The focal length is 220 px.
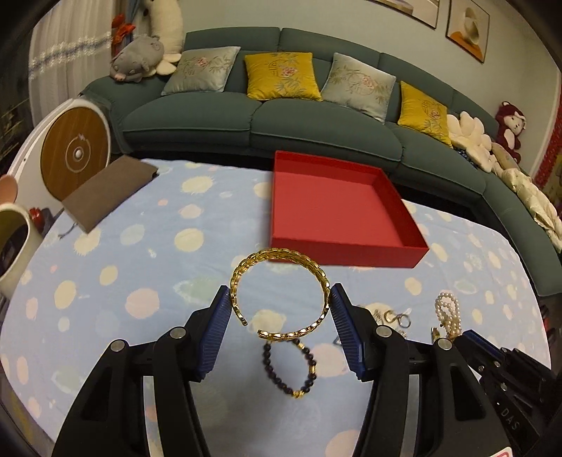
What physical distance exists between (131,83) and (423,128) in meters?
1.721

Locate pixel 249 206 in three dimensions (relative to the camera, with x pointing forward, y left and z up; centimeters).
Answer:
(36.1, 5.5, 5.0)

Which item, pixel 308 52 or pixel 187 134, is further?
pixel 308 52

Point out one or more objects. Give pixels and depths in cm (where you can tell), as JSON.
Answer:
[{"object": "gold bangle", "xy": [280, 293]}, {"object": "tablecloth", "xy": [147, 246], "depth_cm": 27.4}, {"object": "brown notebook", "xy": [109, 192], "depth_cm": 32.0}, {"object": "red tray", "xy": [337, 211], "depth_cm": 38.4}, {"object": "dark bead bracelet", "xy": [288, 365]}]

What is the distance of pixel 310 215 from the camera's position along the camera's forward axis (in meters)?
0.364

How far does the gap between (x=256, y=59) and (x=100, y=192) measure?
1.179 meters

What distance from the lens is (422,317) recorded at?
0.819 feet

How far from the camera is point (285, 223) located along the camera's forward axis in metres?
0.342

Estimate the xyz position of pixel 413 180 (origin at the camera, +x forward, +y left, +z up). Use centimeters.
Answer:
(93.7, -66.5, 28.1)

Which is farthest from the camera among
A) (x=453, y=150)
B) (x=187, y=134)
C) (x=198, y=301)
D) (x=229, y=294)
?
(x=453, y=150)

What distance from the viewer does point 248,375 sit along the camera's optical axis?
7.28 inches

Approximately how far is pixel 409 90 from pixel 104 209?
1654mm

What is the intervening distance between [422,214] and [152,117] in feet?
3.740

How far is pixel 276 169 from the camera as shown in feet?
1.448

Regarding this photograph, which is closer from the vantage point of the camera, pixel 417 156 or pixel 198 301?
pixel 198 301

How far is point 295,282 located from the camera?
27.2 centimetres

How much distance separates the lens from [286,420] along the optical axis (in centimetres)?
15.5

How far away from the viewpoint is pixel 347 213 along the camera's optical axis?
0.382 m
